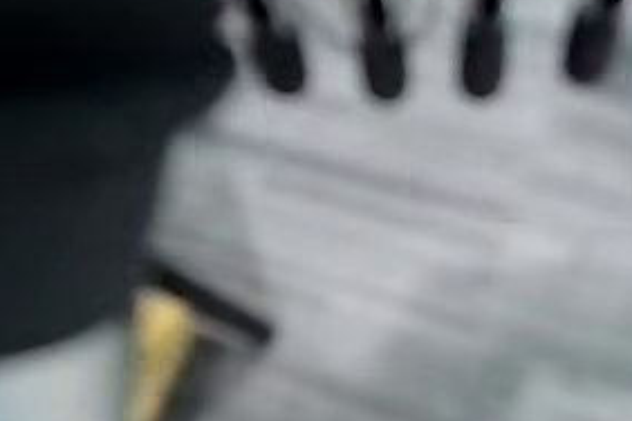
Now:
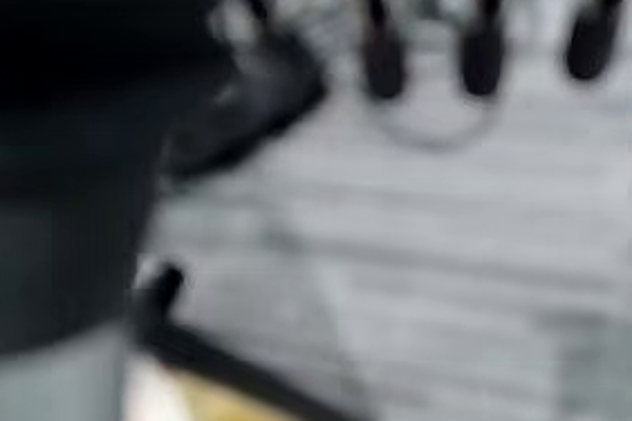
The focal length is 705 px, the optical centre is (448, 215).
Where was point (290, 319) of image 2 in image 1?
[202, 215]
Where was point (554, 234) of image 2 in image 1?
[467, 160]
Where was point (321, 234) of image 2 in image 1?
[242, 135]
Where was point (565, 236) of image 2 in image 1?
[477, 164]
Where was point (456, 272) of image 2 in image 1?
[368, 187]
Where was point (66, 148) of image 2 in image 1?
on the gripper
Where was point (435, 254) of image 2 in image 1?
[351, 167]
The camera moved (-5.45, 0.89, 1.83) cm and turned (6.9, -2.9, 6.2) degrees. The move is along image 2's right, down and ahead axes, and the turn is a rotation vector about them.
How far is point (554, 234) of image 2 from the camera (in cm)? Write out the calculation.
In image 1: (467, 160)
Lens distortion: small
Corrected for the turn = (467, 160) rotated by (-6.9, 2.9, -6.2) degrees = (501, 241)
Disparity in x = 501 - 554 = -53 px
Pixels from centre = 501 - 448 = 53 px
Depth = (focal length · move right - pixels from centre · move ahead) / disparity = (705 · (-5.45) - 53 · 1.83) / (-53) = (-3842.25 - 96.99) / (-53) = -3939.24 / (-53) = 74.3 cm
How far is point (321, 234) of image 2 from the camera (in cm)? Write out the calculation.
In image 1: (242, 135)
Lens distortion: small
Corrected for the turn = (242, 135) rotated by (-6.9, 2.9, -6.2) degrees = (278, 241)
Disparity in x = 278 - 321 = -43 px
Pixels from centre = 278 - 448 = -170 px
Depth = (focal length · move right - pixels from centre · move ahead) / disparity = (705 · (-5.45) - (-170) · 1.83) / (-43) = (-3842.25 - (-311.1)) / (-43) = -3531.15 / (-43) = 82.1 cm
